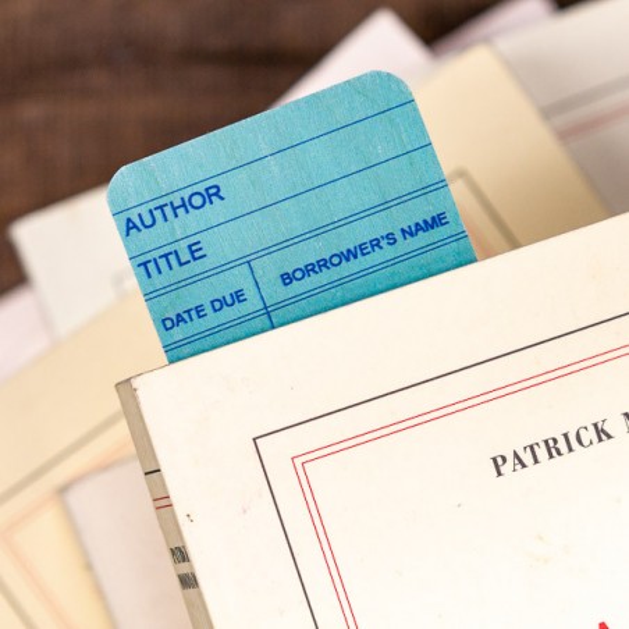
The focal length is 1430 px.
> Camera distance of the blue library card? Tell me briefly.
Estimated at 0.341 m.
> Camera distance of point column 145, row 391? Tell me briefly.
Estimated at 0.332 m.
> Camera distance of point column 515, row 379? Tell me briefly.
Estimated at 0.339 m.
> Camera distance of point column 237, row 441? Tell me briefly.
Estimated at 0.333 m.
